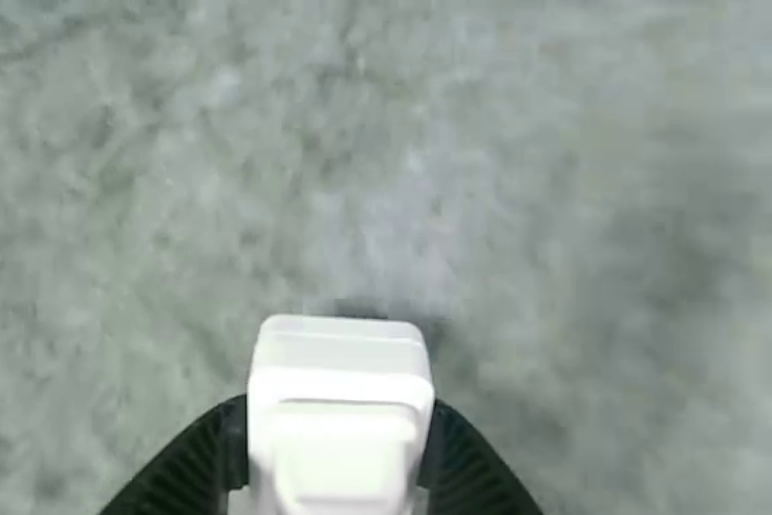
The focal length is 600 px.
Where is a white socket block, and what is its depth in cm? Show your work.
Location: (340, 387)
Edges: (248, 443), (424, 443)
Span in the image = 424 - 248 = 176 px
Physical span ≈ 3.3 cm
Depth = focal length × physical span / span in the image = 600 × 3.3 / 176 = 11.2 cm
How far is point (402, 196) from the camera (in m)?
0.12
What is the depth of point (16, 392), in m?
0.14
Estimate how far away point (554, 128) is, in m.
0.11
